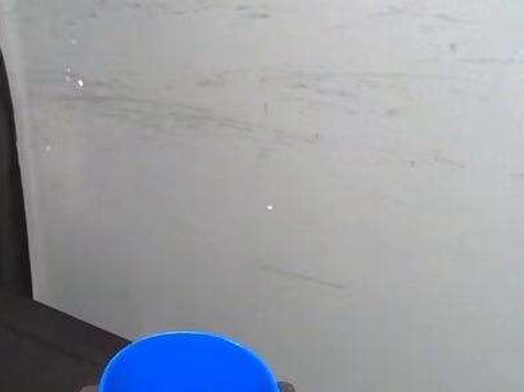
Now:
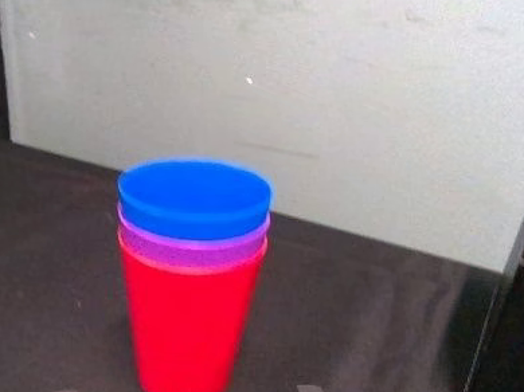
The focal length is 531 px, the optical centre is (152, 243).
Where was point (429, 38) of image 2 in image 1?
[461, 179]
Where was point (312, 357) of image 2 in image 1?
out of view
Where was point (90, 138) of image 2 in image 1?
[108, 250]
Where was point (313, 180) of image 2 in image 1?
[341, 310]
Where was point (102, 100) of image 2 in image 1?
[120, 214]
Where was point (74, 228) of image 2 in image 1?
out of view
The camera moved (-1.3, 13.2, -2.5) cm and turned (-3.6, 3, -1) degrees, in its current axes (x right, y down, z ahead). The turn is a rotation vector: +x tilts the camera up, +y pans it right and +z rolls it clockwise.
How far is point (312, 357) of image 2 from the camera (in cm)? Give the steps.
Match in image 1: out of view, so can't triangulate
Estimated depth ≈ 28.3 cm
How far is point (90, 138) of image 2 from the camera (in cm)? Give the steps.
Match in image 1: (108, 250)
Lens distortion: small
Without the rotation = (108, 250) rotated by (3.6, -3, 1) degrees = (80, 216)
Parallax in y = 216 − 138 = 78 px
Pixels from centre = 216 − 243 = -27 px
Depth = (focal length × move down − pixels from centre × move ahead) ÷ parallax = (531 × 13.2 − (-27) × (-2.5)) ÷ 78 = (7009.2 − 67.5) ÷ 78 = 6941.7 ÷ 78 = 89.0 cm
